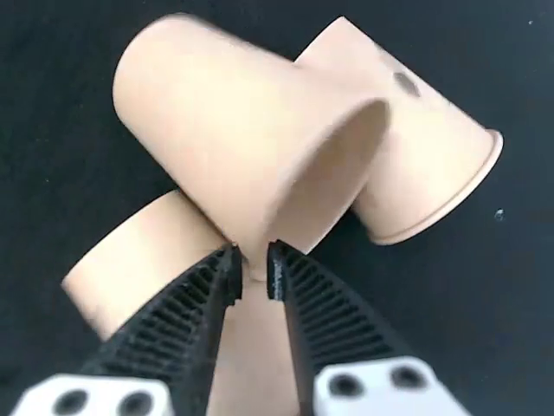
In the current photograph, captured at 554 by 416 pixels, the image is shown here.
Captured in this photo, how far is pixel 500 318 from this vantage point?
25.5 cm

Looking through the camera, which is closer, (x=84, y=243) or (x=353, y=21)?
(x=84, y=243)

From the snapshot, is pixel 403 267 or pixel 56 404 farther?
pixel 403 267

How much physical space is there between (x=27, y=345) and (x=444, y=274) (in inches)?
8.69

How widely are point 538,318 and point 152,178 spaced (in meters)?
0.27

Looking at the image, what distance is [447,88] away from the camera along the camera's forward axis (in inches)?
9.56

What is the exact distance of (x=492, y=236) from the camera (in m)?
0.26

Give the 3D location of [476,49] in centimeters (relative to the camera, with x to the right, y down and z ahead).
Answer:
(13.0, -9.6, 25.2)

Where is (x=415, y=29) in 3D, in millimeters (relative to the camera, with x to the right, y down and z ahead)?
(85, -102, 235)

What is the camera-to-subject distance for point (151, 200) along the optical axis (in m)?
0.18

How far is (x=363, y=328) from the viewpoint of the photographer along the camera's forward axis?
3.76 inches

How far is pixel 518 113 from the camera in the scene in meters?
0.26

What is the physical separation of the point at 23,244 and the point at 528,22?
1.079 feet

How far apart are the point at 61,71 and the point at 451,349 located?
257 millimetres

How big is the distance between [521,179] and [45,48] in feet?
0.94

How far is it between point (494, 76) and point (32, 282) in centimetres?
28.6

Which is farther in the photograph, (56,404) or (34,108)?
(34,108)

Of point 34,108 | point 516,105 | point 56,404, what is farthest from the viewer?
point 516,105

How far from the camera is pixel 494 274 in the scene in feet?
0.83

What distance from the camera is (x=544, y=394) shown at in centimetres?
26.8

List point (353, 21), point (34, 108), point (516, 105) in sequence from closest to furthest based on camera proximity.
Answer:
point (34, 108) → point (353, 21) → point (516, 105)

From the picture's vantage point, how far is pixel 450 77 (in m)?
0.24

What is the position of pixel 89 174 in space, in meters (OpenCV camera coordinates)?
(-0.080, -0.012, 0.173)
